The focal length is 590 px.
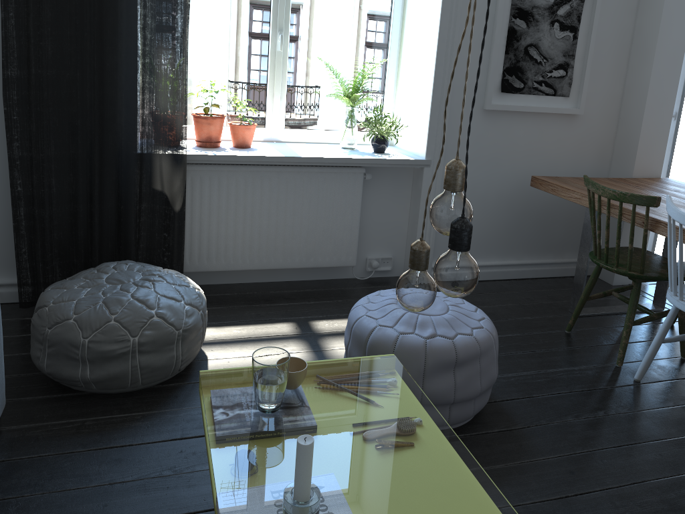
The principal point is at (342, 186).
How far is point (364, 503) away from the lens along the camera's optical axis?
9504 millimetres

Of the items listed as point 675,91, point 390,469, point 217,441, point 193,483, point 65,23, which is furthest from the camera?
point 217,441

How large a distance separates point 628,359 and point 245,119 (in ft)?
7.54

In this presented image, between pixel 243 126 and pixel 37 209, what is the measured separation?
1094 mm

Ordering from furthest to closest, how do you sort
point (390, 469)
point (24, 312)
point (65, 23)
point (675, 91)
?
point (390, 469) > point (675, 91) > point (24, 312) > point (65, 23)

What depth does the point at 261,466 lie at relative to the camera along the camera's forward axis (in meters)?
10.2

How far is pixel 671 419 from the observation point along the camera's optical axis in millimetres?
2338

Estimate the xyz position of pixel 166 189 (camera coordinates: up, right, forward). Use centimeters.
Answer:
(-1, -86, 290)

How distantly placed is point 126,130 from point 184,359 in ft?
3.64

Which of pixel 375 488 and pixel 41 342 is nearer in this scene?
pixel 41 342

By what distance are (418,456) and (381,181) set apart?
7.26 meters

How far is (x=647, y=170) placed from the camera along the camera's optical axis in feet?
12.1

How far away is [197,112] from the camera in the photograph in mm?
3286

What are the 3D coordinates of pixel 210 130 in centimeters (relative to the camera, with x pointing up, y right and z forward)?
(31, -71, 319)

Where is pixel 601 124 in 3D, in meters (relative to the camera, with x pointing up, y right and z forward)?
(0.39, 1.65, 3.75)

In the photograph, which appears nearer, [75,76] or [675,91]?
[75,76]

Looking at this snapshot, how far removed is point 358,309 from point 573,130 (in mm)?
2128

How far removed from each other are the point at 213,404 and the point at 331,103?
28.3 ft

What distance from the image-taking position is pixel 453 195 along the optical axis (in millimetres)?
989

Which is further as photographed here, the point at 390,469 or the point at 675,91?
the point at 390,469

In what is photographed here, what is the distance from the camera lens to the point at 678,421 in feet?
7.65

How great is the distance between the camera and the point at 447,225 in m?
0.98

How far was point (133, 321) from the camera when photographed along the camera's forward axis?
2.16 metres
